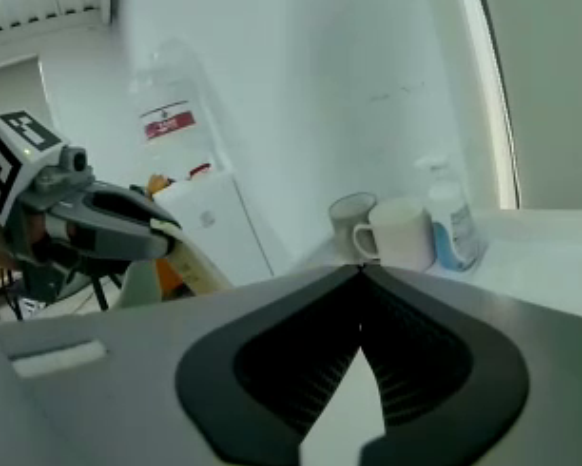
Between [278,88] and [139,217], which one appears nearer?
[139,217]

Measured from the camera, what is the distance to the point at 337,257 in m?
0.518

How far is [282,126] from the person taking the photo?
692 mm

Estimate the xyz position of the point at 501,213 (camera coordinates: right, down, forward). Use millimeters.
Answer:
(284, -8, 335)

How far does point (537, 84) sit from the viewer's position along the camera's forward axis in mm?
297

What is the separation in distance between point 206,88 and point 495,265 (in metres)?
1.082

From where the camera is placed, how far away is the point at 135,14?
1.718 meters

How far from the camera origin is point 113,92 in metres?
3.202

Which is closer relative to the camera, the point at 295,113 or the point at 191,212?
the point at 295,113

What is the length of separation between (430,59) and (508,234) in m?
0.269

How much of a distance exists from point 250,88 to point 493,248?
0.703 m

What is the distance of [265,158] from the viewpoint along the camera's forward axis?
2.835 ft

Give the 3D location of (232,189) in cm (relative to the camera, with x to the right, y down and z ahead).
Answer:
(-23.8, -16.9, 119.7)

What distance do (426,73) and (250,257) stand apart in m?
1.101

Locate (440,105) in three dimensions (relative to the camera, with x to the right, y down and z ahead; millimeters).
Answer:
(201, -166, 327)

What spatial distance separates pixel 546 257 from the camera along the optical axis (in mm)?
283

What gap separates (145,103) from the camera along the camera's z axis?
101.2 centimetres

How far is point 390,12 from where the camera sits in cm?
30.1

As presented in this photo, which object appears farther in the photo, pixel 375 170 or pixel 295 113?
pixel 295 113

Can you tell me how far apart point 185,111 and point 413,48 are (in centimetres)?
97.9

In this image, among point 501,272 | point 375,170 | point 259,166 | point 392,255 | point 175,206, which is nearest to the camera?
point 501,272

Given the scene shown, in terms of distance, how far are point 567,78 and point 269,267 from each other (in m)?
1.277

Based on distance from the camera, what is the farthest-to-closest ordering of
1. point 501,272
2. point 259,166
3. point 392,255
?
1. point 259,166
2. point 392,255
3. point 501,272
